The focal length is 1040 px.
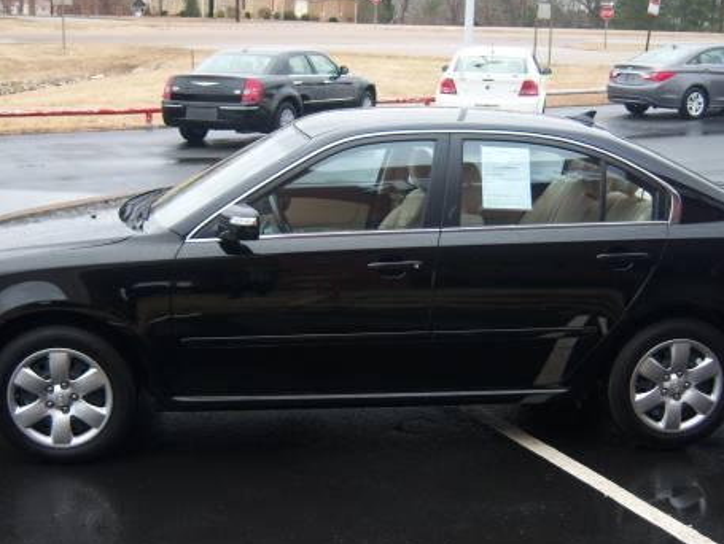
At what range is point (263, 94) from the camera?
17.2 m

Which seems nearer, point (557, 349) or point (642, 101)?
point (557, 349)

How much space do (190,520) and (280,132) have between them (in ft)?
7.41

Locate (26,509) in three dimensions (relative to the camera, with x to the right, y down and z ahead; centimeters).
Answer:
(-143, 102, 445)

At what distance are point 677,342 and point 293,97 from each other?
13.6 meters

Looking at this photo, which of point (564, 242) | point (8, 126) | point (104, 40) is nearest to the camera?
point (564, 242)

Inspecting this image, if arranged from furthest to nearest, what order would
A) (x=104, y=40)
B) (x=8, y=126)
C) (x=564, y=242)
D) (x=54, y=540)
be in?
1. (x=104, y=40)
2. (x=8, y=126)
3. (x=564, y=242)
4. (x=54, y=540)

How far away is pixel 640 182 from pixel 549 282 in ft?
2.30

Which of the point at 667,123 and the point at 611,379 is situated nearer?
the point at 611,379

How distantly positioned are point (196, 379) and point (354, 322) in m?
0.79

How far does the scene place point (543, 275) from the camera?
495 centimetres

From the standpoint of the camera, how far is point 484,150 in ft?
16.6

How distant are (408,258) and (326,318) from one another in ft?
1.54

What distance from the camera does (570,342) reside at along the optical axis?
504cm

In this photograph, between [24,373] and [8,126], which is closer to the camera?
[24,373]

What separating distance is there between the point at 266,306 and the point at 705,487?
2196mm

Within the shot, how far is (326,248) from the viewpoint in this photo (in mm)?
4831

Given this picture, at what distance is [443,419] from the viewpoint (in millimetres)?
5597

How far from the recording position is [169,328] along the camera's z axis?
478 centimetres

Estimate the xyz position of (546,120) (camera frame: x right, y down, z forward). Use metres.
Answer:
(0.96, -0.79, 5.42)

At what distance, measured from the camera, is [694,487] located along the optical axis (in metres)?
4.83

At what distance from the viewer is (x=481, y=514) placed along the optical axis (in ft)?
14.7

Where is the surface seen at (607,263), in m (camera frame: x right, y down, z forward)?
(1.17, -0.04, 5.00)
